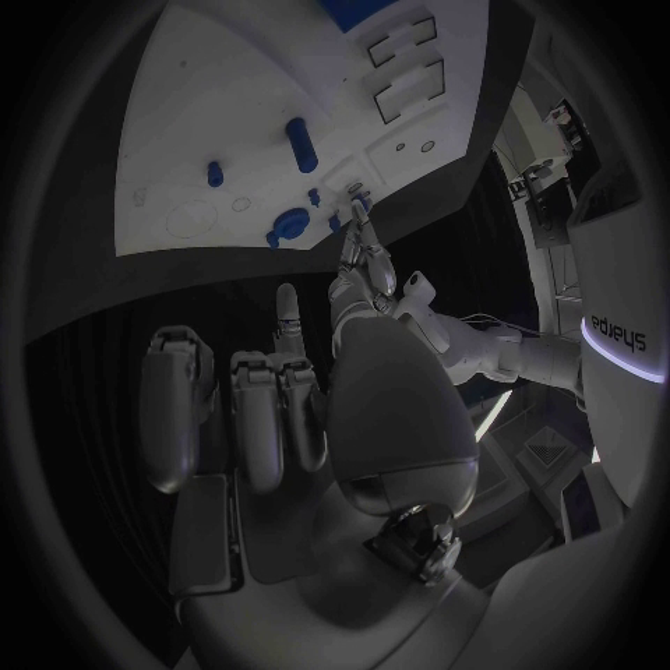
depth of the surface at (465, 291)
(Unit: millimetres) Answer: 1157 mm
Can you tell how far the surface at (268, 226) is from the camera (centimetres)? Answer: 27.6 cm
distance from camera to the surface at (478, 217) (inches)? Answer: 40.0 in
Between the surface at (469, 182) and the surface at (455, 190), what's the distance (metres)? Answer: 0.045 m
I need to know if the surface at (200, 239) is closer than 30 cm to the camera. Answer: yes
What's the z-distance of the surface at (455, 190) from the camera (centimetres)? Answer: 38.7 cm
